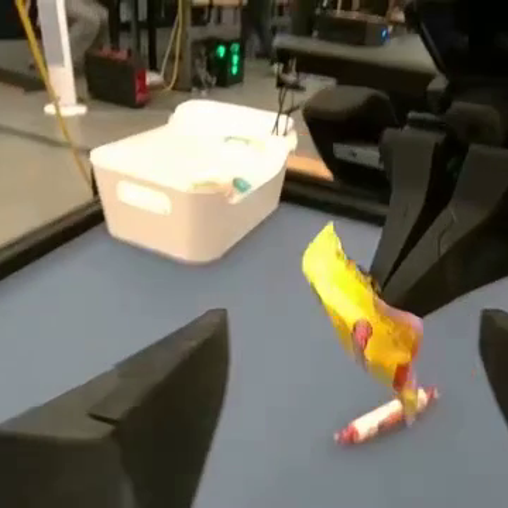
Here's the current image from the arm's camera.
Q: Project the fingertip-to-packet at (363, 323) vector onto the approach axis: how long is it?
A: The packet at (363, 323): 3 cm.
